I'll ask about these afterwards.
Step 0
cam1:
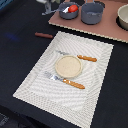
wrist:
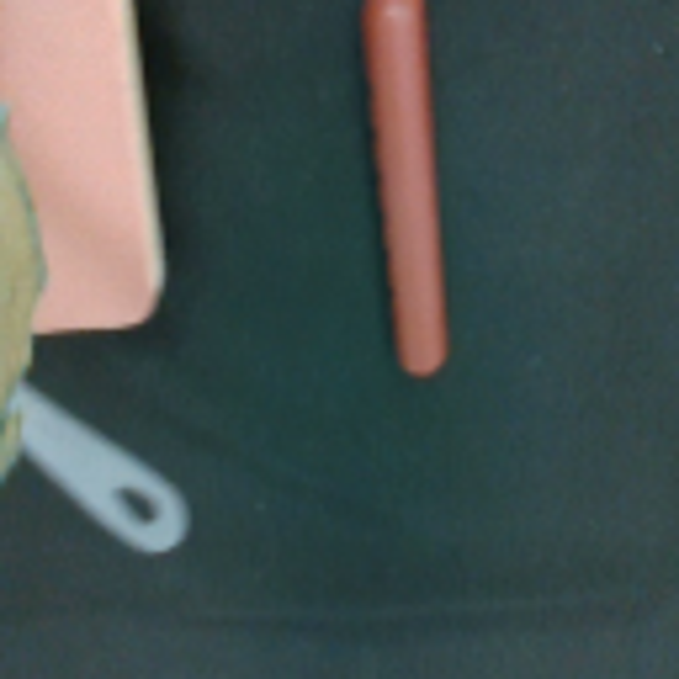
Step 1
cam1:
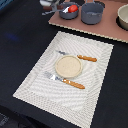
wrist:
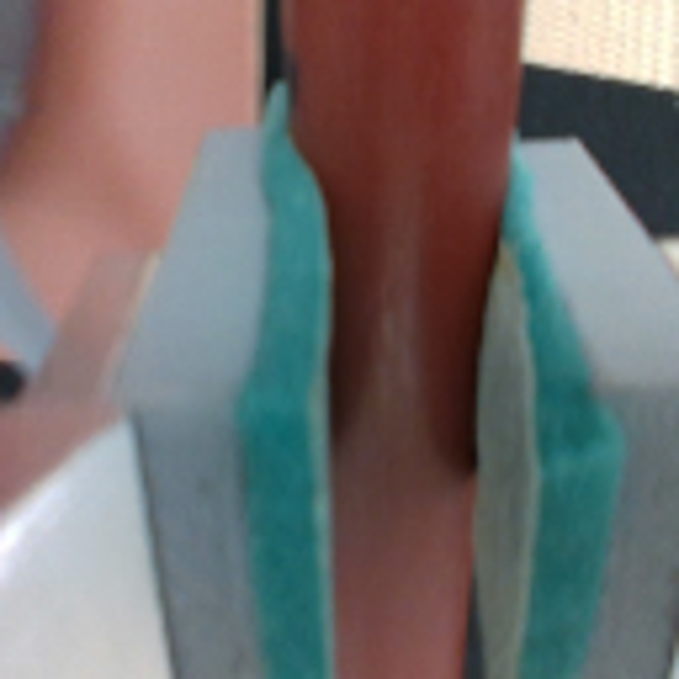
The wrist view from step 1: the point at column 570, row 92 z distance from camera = 22.3 centimetres
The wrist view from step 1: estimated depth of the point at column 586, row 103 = 22.4 centimetres
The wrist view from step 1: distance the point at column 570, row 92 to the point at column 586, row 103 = 0.7 centimetres
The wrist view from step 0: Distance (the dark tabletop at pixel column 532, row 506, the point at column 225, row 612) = 15.0 centimetres
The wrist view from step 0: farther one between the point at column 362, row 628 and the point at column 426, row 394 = The point at column 362, row 628
